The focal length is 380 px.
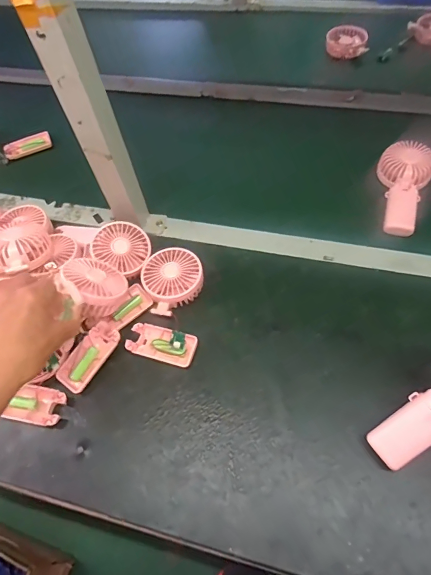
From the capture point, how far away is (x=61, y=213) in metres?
0.688

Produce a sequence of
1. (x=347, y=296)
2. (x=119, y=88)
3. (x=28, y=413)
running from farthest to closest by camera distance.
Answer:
(x=119, y=88)
(x=347, y=296)
(x=28, y=413)

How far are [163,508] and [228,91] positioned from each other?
0.804 m

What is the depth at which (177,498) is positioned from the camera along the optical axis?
1.429 ft

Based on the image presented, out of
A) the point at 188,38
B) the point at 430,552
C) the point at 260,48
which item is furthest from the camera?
the point at 188,38

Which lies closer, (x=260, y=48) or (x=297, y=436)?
(x=297, y=436)

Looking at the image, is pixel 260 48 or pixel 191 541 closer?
pixel 191 541

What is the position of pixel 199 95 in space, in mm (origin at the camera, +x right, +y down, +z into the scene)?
(-37, -431, 860)

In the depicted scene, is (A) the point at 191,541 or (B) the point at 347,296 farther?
(B) the point at 347,296

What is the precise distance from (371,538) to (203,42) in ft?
3.998

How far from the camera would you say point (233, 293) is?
22.43 inches

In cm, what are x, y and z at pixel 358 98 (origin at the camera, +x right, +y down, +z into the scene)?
(28.8, -38.0, 77.2)

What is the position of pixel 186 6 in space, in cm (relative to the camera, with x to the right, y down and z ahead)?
(-8.2, -79.2, 108.0)

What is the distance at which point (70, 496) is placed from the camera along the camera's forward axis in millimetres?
442

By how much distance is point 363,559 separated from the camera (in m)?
0.391

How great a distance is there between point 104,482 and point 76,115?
438mm

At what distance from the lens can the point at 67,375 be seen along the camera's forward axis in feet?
1.666

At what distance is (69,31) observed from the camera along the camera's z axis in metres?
0.391

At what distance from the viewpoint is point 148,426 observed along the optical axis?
48.0 cm

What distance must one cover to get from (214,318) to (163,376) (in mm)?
109

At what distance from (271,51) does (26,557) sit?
1341 millimetres

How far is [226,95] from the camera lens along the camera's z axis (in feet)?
2.802

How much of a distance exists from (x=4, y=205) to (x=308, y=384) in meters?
0.615
